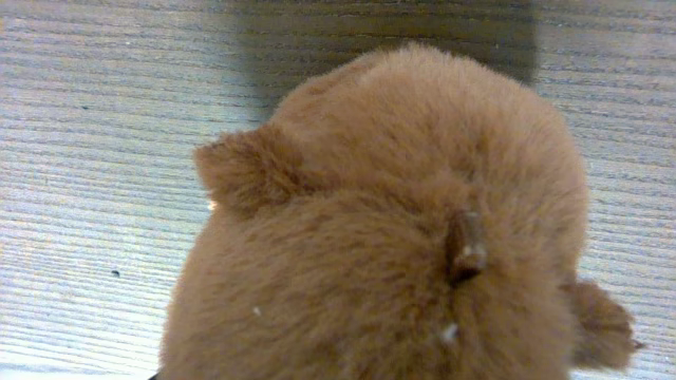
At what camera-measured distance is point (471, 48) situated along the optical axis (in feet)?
0.267

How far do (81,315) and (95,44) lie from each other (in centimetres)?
13.1

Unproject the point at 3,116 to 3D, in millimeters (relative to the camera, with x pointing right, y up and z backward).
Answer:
(-106, 23, -106)

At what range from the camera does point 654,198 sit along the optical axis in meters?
0.097

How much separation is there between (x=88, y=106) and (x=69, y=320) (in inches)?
4.70

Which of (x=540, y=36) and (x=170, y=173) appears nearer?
(x=540, y=36)

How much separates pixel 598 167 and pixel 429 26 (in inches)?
2.40

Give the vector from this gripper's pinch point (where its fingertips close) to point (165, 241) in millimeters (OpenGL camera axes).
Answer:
(-65, 15, -31)

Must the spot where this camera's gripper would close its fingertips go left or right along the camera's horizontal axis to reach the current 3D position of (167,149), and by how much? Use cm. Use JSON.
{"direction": "left", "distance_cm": 5.3}

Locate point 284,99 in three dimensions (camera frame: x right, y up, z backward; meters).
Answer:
(-0.014, 0.022, -0.085)

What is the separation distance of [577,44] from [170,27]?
9.9 centimetres

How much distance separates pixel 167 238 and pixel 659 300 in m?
0.174

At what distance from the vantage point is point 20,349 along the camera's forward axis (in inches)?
7.13

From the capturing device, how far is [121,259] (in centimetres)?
13.5

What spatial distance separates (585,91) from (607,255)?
5.8 cm

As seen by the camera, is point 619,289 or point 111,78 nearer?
point 111,78

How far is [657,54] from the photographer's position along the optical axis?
0.078 metres

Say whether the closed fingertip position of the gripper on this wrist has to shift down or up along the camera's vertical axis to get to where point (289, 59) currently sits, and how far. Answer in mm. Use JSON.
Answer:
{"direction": "up", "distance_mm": 67}

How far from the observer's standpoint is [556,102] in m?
0.086

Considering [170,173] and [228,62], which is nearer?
[228,62]

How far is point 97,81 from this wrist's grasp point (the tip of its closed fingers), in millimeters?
94

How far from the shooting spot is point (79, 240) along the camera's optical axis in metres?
0.132

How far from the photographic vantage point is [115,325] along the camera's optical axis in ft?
0.524

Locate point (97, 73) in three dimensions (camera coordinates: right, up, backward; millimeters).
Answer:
(-69, 33, -95)

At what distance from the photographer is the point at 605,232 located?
10.5cm
